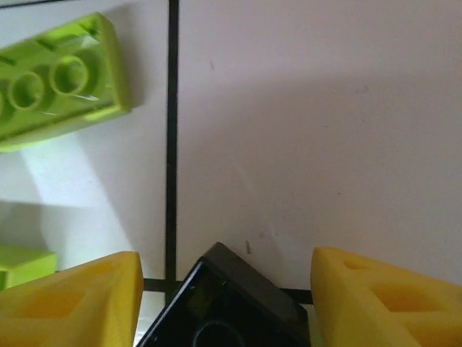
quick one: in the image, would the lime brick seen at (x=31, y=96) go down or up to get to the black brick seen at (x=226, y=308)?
down
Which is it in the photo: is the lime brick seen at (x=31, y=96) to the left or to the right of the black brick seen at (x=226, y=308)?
left
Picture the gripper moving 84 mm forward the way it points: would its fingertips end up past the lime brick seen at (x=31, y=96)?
yes
